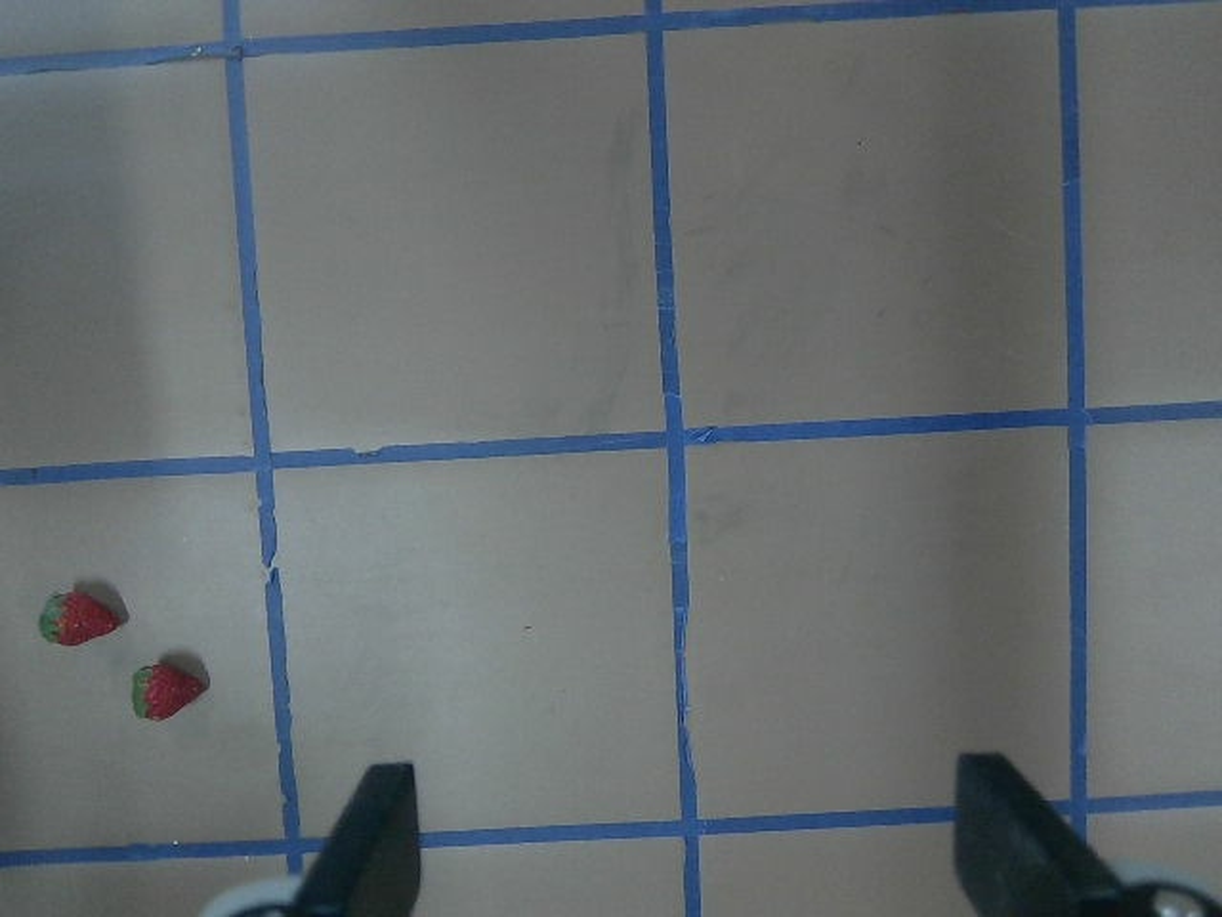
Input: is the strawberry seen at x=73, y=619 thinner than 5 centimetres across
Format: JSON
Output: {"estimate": true}
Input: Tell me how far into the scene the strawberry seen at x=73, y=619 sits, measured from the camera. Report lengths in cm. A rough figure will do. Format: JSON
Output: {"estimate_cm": 51}
